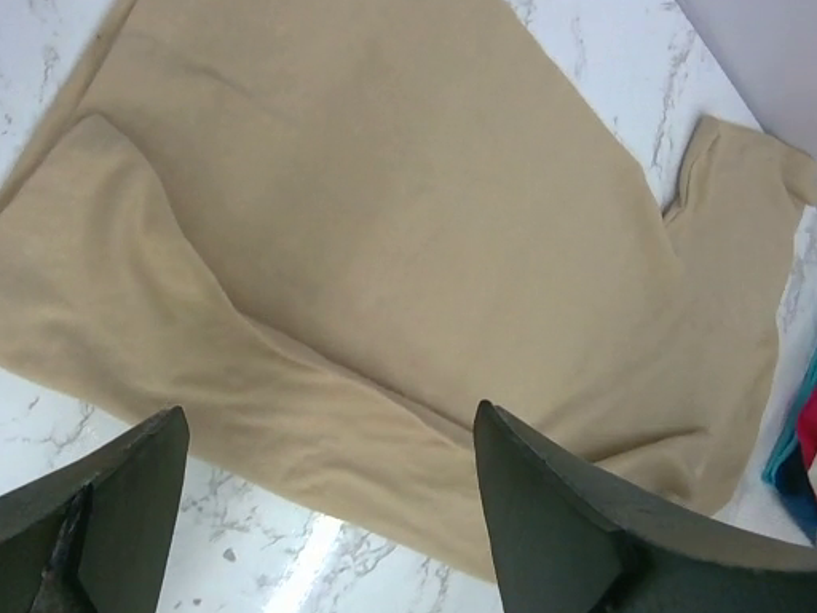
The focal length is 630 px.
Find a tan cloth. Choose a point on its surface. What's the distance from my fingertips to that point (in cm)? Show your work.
Where the fingertips would meet: pixel (326, 420), depth ≈ 14.9 cm
Tan cloth: pixel (319, 160), depth ≈ 35.2 cm
Forward = object depth − fingertip depth = 35.2 − 14.9 = 20.3 cm
Right of the fingertips ≈ -0.6 cm
Down from the fingertips ≈ -12.1 cm
Straight-line distance = √(forward² + right² + down²) = √(20.3² + (-0.6)² + (-12.1)²) = 23.6 cm
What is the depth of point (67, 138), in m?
0.292
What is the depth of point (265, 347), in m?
0.361
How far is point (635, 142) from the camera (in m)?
0.461
